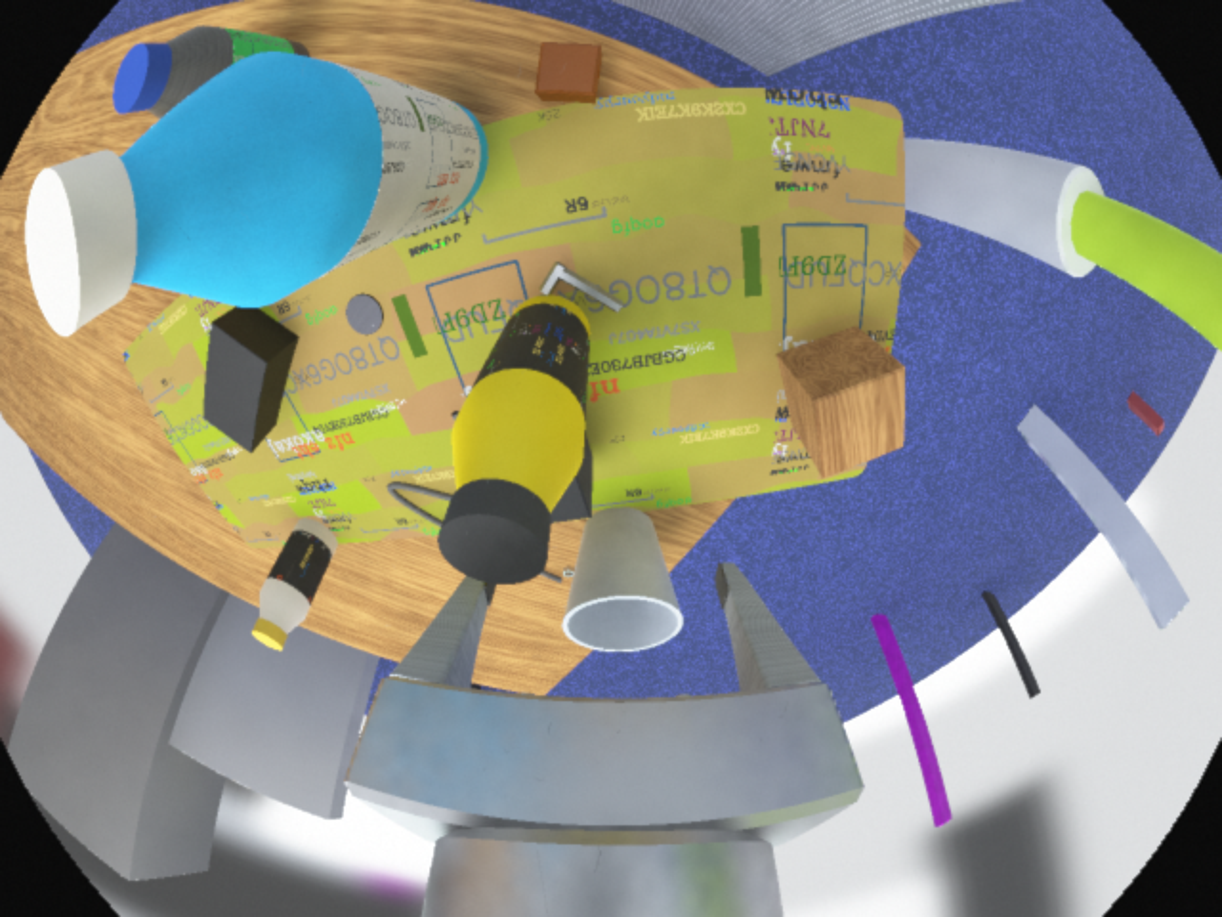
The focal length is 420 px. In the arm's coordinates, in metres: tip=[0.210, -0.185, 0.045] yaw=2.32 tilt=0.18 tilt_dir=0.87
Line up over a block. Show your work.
Block: at (247, 373)
Where the gripper would land: (604, 390)
Error right in the image ≈ -0.217 m
Error up in the image ≈ 0.045 m
Image right, in the arm's axes = (cos(yaw), sin(yaw)) = (cos(2.32), sin(2.32)) = (-0.681, 0.732)
Image up, in the arm's axes = (-sin(yaw), cos(yaw)) = (-0.732, -0.681)
Move = error right · image right + error up · image up = -0.217 · (-0.681, 0.732) + 0.045 · (-0.732, -0.681) = (0.115, -0.189) m
New position = tip + move = (0.210, -0.185) + (0.115, -0.189) = (0.325, -0.374) m
Distance to move = √(0.115² + (-0.189)²) = 0.221 m
Already lined up (within 0.02 m)? 0.221 ≥ 0.02, so no
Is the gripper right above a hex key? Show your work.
Hex key: at (581, 285)
Where the gripper would land: (604, 390)
Error right in the image ≈ -0.012 m
Error up in the image ≈ 0.065 m
Image right, in the arm's axes = (cos(yaw), sin(yaw)) = (cos(2.32), sin(2.32)) = (-0.681, 0.732)
Image up, in the arm's axes = (-sin(yaw), cos(yaw)) = (-0.732, -0.681)
Move = error right · image right + error up · image up = -0.012 · (-0.681, 0.732) + 0.065 · (-0.732, -0.681) = (-0.039, -0.053) m
New position = tip + move = (0.210, -0.185) + (-0.039, -0.053) = (0.171, -0.238) m
Distance to move = √((-0.039)² + (-0.053)²) = 0.066 m
Lined up (within 0.02 m)? 0.066 ≥ 0.02, so no
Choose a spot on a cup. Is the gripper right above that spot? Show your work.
Cup: at (615, 574)
Where the gripper would land: (604, 390)
Error right in the image ≈ 0.007 m
Error up in the image ≈ -0.088 m
Image right, in the arm's axes = (cos(yaw), sin(yaw)) = (cos(2.32), sin(2.32)) = (-0.681, 0.732)
Image up, in the arm's axes = (-sin(yaw), cos(yaw)) = (-0.732, -0.681)
Move = error right · image right + error up · image up = 0.007 · (-0.681, 0.732) + (-0.088) · (-0.732, -0.681) = (0.060, 0.065) m
New position = tip + move = (0.210, -0.185) + (0.060, 0.065) = (0.270, -0.120) m
Distance to move = √(0.060² + 0.065²) = 0.088 m
Lined up (within 0.02 m)? 0.088 ≥ 0.02, so no
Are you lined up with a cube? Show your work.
Cube: at (844, 398)
Where the gripper would land: (604, 390)
Error right in the image ≈ 0.118 m
Error up in the image ≈ 0.032 m
Image right, in the arm's axes = (cos(yaw), sin(yaw)) = (cos(2.32), sin(2.32)) = (-0.681, 0.732)
Image up, in the arm's axes = (-sin(yaw), cos(yaw)) = (-0.732, -0.681)
Move = error right · image right + error up · image up = 0.118 · (-0.681, 0.732) + 0.032 · (-0.732, -0.681) = (-0.104, 0.065) m
New position = tip + move = (0.210, -0.185) + (-0.104, 0.065) = (0.106, -0.120) m
Distance to move = √((-0.104)² + 0.065²) = 0.123 m
Lined up (within 0.02 m)? 0.123 ≥ 0.02, so no
